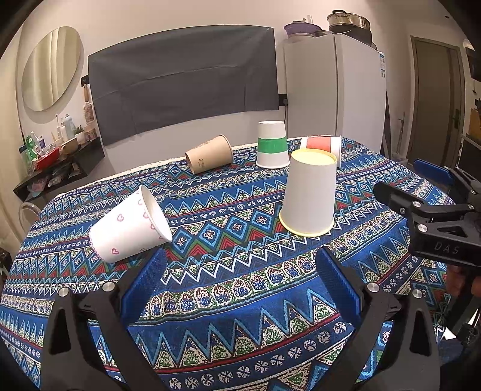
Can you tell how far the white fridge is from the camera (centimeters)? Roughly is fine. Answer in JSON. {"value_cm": 68}
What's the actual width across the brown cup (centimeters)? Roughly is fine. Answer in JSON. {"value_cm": 6}
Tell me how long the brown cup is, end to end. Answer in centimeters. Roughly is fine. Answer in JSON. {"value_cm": 9}
